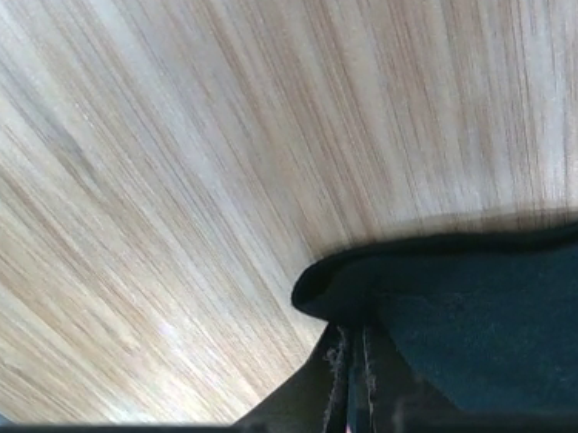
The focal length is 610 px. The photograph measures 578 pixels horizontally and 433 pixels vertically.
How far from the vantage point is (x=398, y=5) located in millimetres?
92

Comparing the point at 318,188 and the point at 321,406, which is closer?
the point at 321,406

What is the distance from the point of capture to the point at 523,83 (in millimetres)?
99

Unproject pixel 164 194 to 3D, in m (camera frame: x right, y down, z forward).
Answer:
(-0.024, -0.004, 0.122)

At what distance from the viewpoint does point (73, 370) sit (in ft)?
0.553

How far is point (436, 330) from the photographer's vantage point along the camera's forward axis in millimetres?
145

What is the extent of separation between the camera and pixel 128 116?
11.0 cm

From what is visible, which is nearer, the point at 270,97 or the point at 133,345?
the point at 270,97

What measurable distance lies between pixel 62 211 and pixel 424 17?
80 mm

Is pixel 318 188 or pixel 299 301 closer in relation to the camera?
pixel 318 188

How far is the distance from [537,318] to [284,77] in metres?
0.084

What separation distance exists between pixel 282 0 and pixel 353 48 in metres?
0.013

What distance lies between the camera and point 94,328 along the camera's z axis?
6.08 inches

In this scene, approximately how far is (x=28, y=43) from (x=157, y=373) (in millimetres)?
95

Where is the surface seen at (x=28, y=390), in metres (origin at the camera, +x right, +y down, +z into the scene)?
(-0.072, 0.049, 0.177)

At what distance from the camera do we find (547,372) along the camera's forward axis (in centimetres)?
15.3

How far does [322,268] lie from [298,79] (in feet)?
0.150

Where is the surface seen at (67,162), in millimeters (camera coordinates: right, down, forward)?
(-41, -10, 119)

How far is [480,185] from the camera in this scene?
11.5 cm

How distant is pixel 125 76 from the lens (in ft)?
0.344

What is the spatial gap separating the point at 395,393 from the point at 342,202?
42mm

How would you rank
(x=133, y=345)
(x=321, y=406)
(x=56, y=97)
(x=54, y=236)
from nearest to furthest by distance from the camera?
(x=321, y=406) → (x=56, y=97) → (x=54, y=236) → (x=133, y=345)

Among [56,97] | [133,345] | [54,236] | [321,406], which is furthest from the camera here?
[133,345]
